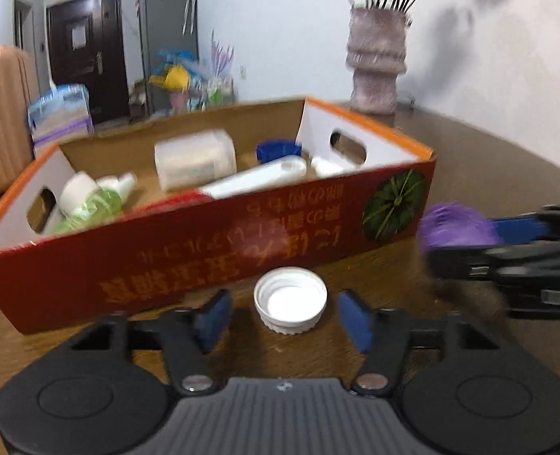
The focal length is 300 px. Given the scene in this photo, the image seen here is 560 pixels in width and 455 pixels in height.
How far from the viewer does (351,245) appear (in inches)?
8.08

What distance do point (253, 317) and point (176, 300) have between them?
49mm

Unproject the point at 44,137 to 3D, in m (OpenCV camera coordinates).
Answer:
(-0.355, -0.133, 0.331)

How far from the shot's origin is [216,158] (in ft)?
0.971

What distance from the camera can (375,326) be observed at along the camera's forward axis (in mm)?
91

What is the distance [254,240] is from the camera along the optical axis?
0.558ft

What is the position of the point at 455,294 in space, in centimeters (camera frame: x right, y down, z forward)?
(12.0, 4.6, 17.6)

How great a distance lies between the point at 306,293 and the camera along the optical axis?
0.166 m

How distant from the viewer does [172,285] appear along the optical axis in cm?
16.7

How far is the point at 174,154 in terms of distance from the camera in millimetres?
289

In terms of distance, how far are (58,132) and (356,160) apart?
1.383ft

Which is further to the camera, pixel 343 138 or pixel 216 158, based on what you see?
pixel 343 138

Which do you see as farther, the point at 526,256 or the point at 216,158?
the point at 216,158

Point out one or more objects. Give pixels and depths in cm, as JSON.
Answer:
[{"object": "translucent tub", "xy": [195, 165], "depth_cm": 29.1}, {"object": "green bottle", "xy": [91, 207], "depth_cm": 22.1}, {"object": "red cardboard box", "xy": [207, 251], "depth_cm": 16.2}, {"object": "wooden table", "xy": [488, 179], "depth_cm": 33.2}, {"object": "purple cap", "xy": [458, 225], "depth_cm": 17.2}, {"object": "blue cap", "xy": [278, 151], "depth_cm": 34.0}]

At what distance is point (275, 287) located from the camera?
0.561ft

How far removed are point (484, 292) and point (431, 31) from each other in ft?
2.351

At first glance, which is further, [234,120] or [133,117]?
[133,117]

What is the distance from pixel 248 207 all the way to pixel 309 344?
0.266 feet
